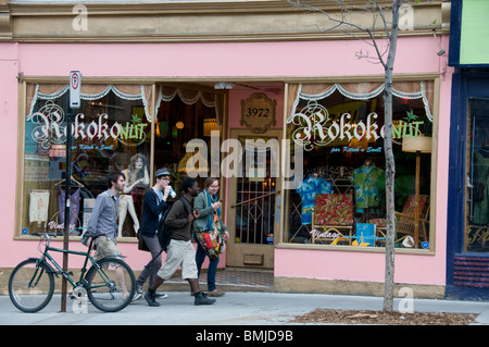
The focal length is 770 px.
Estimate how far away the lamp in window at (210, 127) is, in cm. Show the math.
Endpoints: (209, 118), (209, 136)
Real size ≈ 33.0 cm
Size in pixels = 136 - 118 = 18 px
Distance = focal length × real size / size in pixels = 770 × 33.0 / 18 = 1411.7 cm
